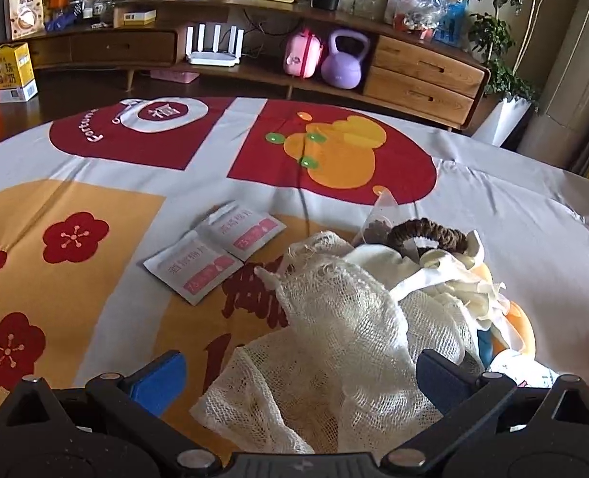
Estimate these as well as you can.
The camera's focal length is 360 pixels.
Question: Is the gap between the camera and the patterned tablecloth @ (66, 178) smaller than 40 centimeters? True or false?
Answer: True

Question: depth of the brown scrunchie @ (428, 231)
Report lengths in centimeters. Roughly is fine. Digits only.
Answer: 21

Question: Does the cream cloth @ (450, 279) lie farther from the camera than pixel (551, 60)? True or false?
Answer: False

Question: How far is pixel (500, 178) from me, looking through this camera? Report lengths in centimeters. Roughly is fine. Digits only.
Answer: 42

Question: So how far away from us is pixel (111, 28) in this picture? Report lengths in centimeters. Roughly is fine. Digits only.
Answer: 128

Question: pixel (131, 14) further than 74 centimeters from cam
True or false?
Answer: True

